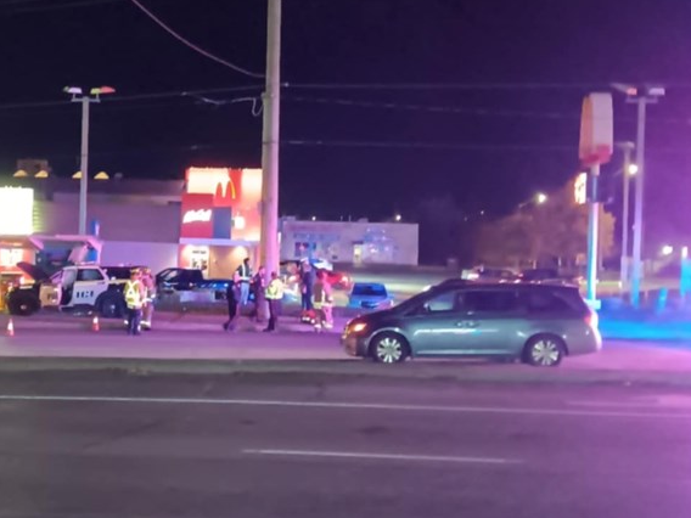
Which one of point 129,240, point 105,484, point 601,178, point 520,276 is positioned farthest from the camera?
point 129,240

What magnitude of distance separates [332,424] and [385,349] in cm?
646

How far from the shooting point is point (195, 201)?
185 feet

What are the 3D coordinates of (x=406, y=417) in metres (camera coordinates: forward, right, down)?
(12.97, 0.74, 1.92)

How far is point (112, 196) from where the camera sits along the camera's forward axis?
209 feet

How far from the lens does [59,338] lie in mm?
22981

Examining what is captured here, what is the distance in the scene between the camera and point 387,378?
17110mm

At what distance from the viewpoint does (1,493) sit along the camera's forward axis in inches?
333

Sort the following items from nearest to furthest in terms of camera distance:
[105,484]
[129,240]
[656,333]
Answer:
1. [105,484]
2. [656,333]
3. [129,240]

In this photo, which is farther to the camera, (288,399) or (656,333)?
(656,333)

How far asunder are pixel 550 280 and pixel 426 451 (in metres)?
32.3

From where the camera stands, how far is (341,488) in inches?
349

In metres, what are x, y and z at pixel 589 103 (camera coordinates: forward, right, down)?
(23.29, 5.36, -3.41)

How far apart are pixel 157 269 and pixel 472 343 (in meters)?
37.1

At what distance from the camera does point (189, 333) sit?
24.8 m

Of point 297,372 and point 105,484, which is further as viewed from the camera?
point 297,372

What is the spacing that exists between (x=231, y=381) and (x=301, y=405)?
9.61 ft

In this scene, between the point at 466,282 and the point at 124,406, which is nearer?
the point at 124,406

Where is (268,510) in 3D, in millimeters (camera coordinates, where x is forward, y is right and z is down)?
(8051, -583, 1891)

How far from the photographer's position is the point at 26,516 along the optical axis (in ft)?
25.4

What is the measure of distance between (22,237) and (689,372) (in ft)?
77.4

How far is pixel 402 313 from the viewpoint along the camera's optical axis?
61.1 feet

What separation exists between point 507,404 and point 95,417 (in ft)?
18.0
